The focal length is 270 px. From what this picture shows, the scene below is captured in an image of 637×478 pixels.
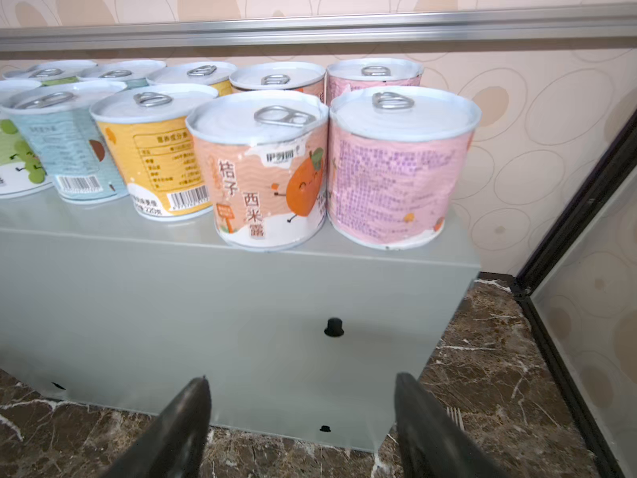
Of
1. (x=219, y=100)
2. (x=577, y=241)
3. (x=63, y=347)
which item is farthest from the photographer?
(x=577, y=241)

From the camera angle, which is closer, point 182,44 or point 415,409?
point 415,409

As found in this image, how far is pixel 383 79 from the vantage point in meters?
0.187

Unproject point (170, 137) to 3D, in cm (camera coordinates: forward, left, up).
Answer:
(14.5, 8.3, 5.4)

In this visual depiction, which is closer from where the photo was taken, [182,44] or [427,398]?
[427,398]

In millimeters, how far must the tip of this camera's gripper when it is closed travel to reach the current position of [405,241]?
92

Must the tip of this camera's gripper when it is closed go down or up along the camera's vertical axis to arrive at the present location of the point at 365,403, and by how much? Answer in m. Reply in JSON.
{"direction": "down", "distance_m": 0.106}

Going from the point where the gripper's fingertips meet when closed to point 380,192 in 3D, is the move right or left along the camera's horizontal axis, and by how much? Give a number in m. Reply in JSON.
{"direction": "right", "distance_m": 0.037}

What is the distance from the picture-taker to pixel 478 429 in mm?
406

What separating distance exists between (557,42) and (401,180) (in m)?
0.442

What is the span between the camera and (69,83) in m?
0.215

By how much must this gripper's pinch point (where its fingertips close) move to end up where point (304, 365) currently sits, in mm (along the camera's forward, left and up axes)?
(145, 6, -55)

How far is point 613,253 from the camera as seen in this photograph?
466mm

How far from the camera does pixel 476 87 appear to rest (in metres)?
0.428

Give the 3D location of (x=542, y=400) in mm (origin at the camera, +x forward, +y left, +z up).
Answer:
(436, -341, -231)

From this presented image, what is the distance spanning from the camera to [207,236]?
0.163 meters

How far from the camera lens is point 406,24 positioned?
0.366 metres

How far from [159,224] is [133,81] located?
0.434 ft

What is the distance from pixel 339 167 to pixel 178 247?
10.7 centimetres

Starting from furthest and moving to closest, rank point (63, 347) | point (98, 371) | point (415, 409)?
point (98, 371) > point (63, 347) > point (415, 409)

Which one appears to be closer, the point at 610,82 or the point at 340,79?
the point at 340,79

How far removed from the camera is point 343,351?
0.216 m

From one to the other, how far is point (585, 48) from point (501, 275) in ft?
1.351

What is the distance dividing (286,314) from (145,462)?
5.33 inches

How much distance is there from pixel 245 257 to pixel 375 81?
5.63 inches

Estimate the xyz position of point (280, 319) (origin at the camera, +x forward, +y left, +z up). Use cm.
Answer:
(19.8, 2.9, -5.6)

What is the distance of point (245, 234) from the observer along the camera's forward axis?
0.147 meters
